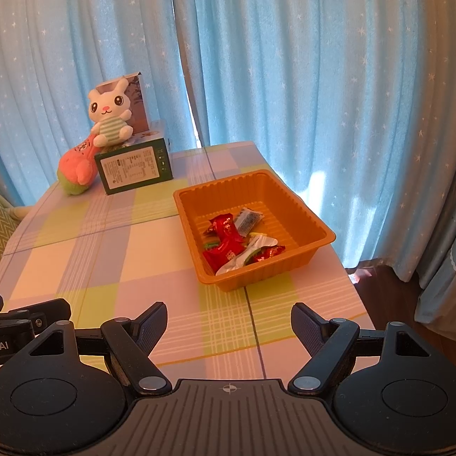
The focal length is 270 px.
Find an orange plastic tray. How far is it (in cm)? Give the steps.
Pixel: (289, 222)
Opposite edges: (188, 245), (309, 208)
Apparent size = sqrt((309 - 188)^2 + (245 - 208)^2) = 127 px
Actual size ≈ 21.2 cm
Depth = focal length * actual size / apparent size = 270 * 21.2 / 127 = 45.1 cm
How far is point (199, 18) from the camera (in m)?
0.634
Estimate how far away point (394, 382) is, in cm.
5.1
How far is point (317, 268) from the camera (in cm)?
42.0
